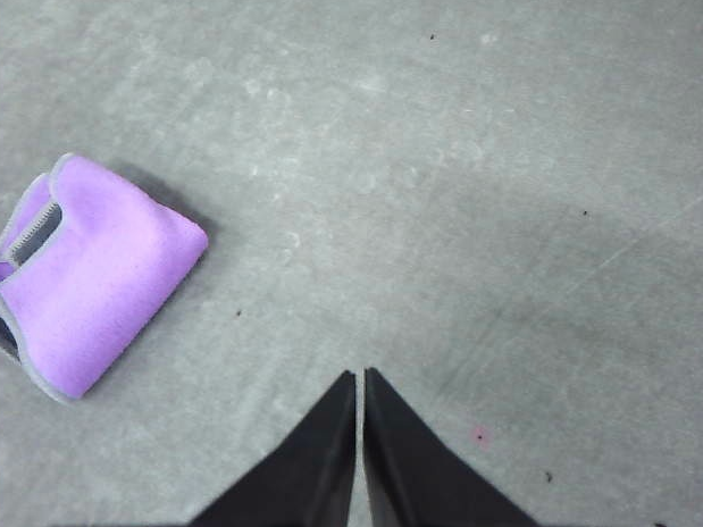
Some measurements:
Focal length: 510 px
[INFO] lens-to-spot at pixel (113, 316) distance: 31 centimeters.
[INFO] the spot at pixel (281, 275) camera depth: 32 centimeters.
[INFO] the spot at pixel (449, 407) distance to camera: 28 centimeters.
[INFO] the spot at pixel (74, 385) depth (from camera): 29 centimeters.
